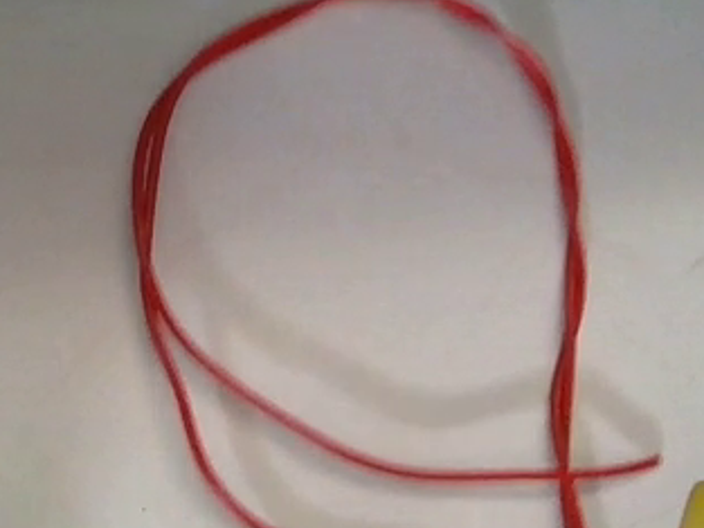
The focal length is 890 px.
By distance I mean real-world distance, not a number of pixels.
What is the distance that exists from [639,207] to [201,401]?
158mm

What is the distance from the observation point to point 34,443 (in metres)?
0.221

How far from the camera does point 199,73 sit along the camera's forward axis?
0.827 feet

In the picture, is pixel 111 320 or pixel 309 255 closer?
pixel 111 320

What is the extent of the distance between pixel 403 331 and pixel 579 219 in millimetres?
72

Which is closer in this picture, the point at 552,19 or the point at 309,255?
the point at 309,255

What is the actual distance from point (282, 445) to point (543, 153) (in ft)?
0.412

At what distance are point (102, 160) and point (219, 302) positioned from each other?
5.1 cm

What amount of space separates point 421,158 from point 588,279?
6.6 centimetres

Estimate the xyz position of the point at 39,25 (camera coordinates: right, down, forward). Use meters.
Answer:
(-0.089, -0.068, 0.239)

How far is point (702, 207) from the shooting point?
1.011 ft

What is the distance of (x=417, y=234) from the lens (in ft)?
0.882

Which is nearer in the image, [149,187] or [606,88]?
[149,187]

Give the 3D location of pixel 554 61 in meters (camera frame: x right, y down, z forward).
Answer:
(0.067, -0.068, 0.298)

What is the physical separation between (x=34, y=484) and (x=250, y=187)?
98 millimetres

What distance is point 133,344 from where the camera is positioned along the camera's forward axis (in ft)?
0.767

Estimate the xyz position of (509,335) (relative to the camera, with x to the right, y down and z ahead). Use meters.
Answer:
(0.047, 0.021, 0.274)

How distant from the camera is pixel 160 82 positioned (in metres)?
0.249

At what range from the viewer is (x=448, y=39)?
28.5 centimetres

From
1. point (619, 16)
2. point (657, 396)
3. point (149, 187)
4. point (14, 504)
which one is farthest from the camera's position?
point (619, 16)

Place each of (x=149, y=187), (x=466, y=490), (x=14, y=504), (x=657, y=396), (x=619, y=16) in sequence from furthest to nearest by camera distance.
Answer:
(x=619, y=16) → (x=657, y=396) → (x=466, y=490) → (x=149, y=187) → (x=14, y=504)

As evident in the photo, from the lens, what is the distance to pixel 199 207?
0.809ft

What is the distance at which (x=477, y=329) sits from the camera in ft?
0.888
